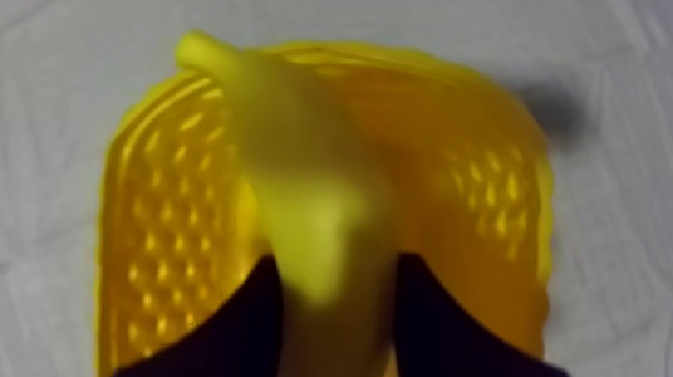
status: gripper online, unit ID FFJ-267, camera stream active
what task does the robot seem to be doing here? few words Picking or placing a banana at a basket
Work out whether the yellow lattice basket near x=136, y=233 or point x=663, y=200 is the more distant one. point x=663, y=200
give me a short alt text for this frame Blurry wrist-camera view of a banana over a yellow basket
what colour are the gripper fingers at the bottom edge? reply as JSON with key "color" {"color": "black"}
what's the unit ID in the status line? FFJ-267
